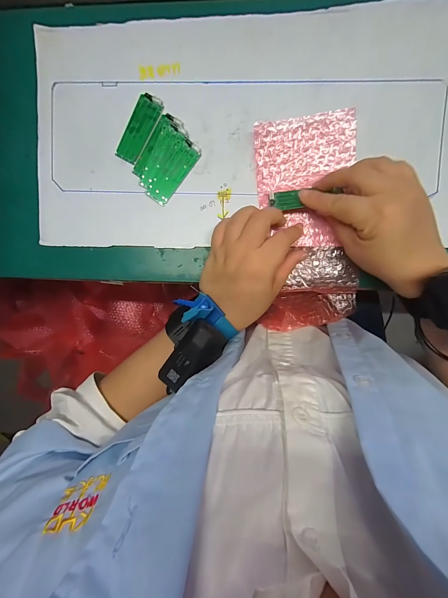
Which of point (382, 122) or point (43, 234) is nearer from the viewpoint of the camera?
point (382, 122)

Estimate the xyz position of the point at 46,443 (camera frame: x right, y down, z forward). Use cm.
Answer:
(-16.4, 13.3, 24.5)

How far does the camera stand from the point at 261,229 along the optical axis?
0.828 ft

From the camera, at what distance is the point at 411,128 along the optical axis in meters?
0.28

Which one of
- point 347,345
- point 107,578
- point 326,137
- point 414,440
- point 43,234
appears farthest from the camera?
point 43,234

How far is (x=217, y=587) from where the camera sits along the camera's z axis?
0.12 m

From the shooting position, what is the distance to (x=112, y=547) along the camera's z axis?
12.4 centimetres

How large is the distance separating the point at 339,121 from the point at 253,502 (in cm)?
32.8

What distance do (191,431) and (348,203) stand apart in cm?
22.2

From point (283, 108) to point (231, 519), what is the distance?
35.5 centimetres

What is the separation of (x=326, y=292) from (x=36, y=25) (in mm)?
430

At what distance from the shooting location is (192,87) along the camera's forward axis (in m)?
0.29

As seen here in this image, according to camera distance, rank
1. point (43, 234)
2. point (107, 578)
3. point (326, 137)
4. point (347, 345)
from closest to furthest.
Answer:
point (107, 578) → point (347, 345) → point (326, 137) → point (43, 234)

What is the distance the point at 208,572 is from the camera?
4.82 inches

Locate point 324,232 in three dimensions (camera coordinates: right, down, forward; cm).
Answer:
(11.0, -7.3, 28.9)

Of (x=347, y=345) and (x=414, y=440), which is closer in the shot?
(x=414, y=440)

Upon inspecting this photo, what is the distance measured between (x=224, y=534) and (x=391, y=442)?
99mm

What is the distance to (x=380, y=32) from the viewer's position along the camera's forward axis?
279 mm

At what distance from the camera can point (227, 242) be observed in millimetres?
262

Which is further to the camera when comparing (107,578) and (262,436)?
(262,436)

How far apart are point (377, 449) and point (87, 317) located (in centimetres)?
95.0

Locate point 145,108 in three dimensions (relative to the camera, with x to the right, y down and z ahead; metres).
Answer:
(-0.086, -0.208, 0.292)

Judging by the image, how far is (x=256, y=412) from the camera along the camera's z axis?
0.549ft
